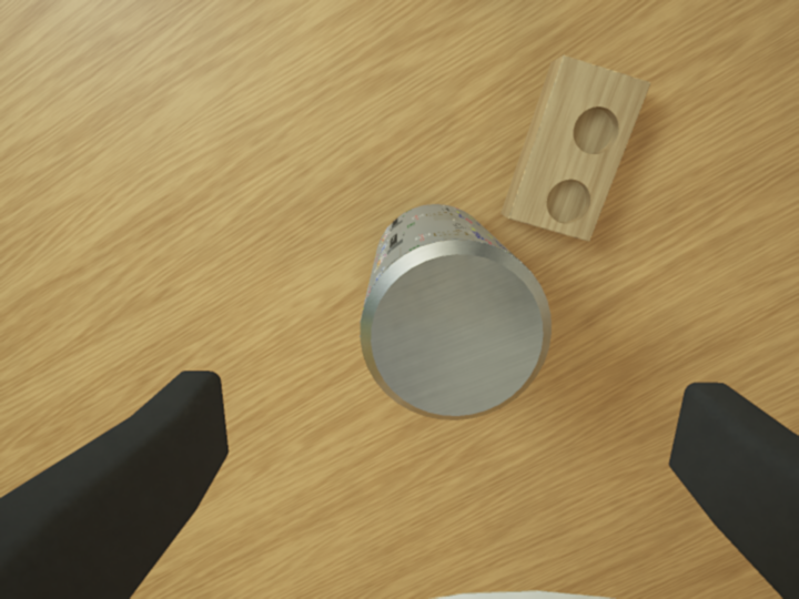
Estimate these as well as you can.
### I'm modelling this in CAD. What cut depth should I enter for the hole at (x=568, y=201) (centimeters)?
0.6

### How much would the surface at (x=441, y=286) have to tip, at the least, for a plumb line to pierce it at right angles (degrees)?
0

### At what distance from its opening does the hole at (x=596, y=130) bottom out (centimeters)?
0.8

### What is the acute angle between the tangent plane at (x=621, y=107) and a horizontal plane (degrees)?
0

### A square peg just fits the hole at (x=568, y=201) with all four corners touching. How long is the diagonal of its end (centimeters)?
2.2

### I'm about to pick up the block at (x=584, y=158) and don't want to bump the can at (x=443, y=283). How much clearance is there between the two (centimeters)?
1.2

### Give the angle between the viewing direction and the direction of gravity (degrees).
16

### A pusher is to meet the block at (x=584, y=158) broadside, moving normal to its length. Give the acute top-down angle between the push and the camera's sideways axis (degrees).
15

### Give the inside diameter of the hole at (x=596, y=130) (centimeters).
2.2

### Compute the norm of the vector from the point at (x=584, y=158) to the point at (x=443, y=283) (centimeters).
13.2

